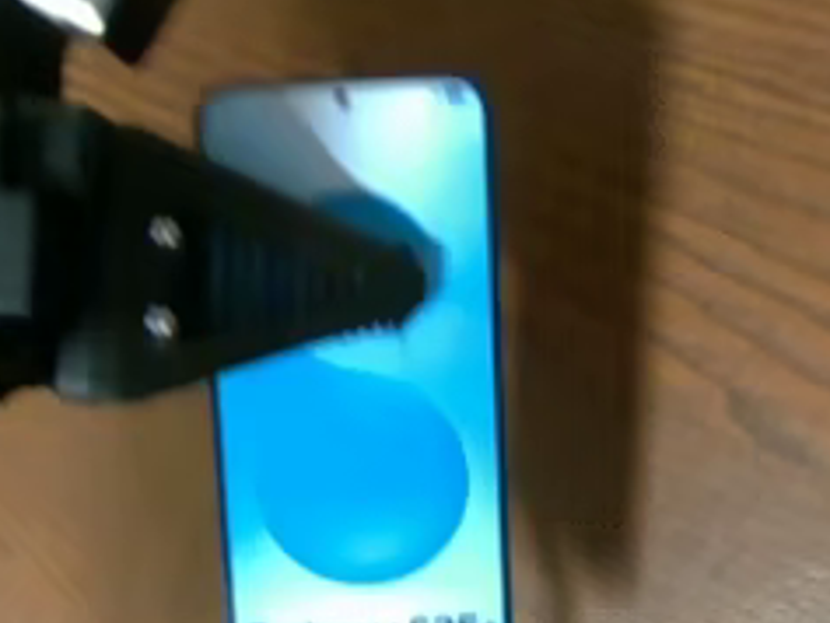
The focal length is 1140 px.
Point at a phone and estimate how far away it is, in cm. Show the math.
Location: (362, 418)
Edge pixels: (216, 389), (500, 375)
Span in pixels = sqrt((500 - 216)^2 + (389 - 375)^2) = 284 px
True span: about 7.1 cm
Distance from the camera = focal length * true span / span in pixels = 1140 * 7.1 / 284 = 28.5 cm
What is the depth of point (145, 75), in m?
0.475
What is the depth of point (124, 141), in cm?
25.7
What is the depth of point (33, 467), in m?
0.523
